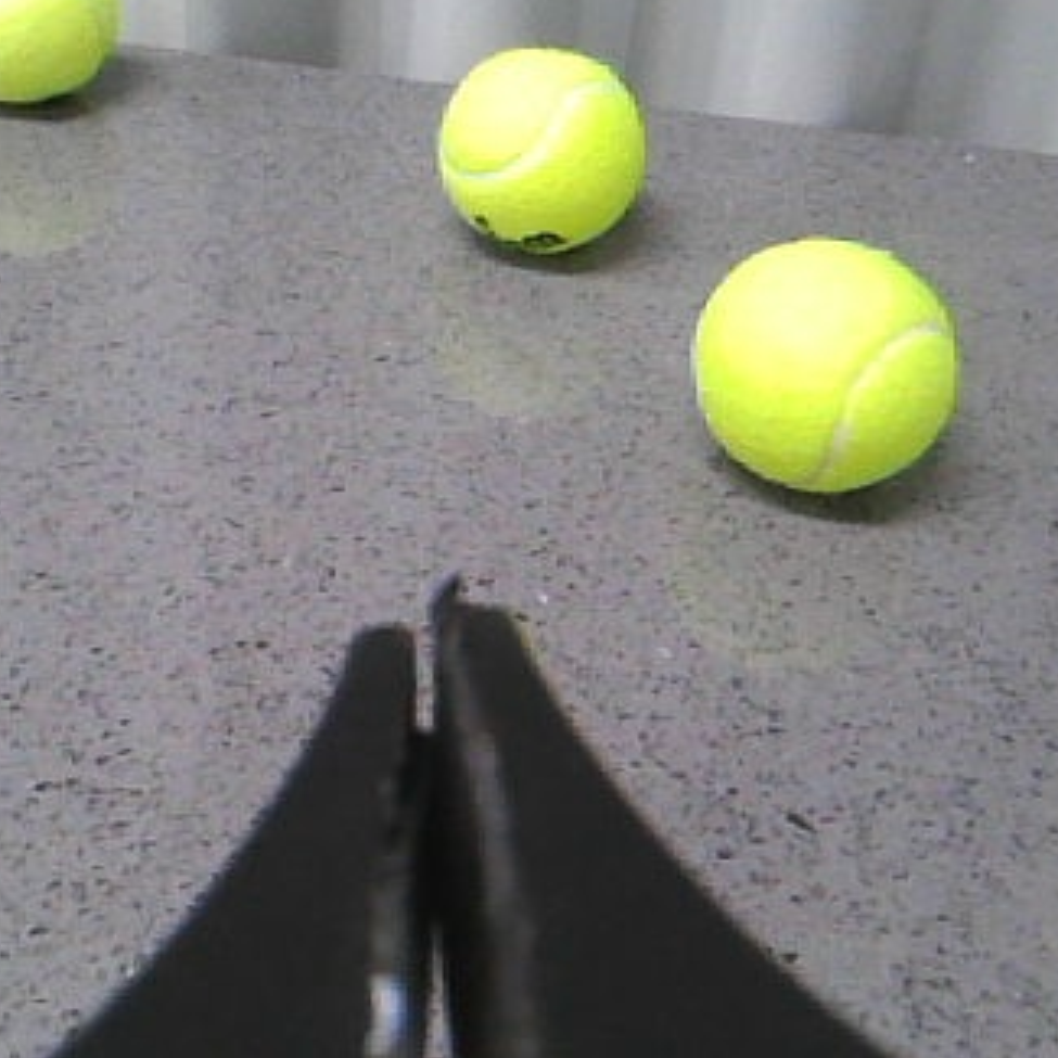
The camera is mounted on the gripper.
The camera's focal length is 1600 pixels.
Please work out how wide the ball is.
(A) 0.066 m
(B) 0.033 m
(A)
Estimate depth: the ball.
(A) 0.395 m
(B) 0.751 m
(A)
